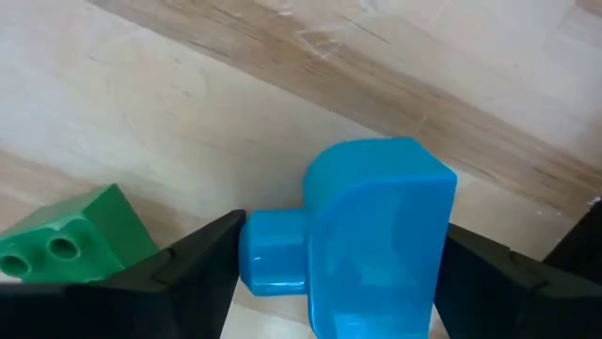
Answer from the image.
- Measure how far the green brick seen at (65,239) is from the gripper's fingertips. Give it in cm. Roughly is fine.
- 8 cm
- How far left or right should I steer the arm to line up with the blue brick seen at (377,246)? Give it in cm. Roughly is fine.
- 1 cm to the right
